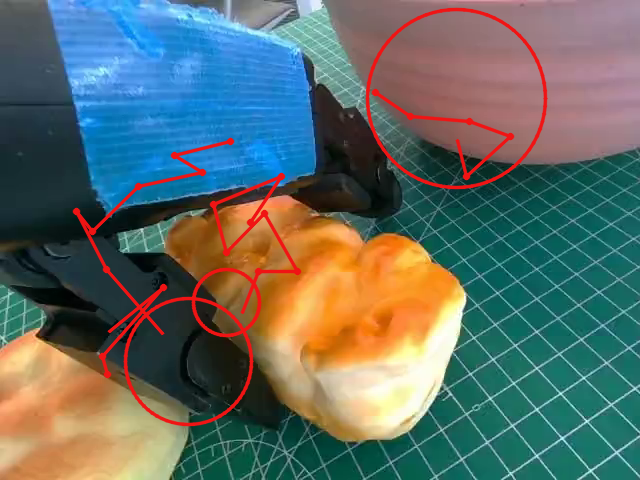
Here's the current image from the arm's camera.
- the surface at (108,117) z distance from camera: 5 centimeters
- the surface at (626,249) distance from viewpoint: 15 centimeters
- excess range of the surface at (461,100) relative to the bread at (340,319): 3 centimeters
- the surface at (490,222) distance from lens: 17 centimeters
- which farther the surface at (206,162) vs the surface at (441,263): The surface at (441,263)
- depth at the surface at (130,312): 7 centimeters
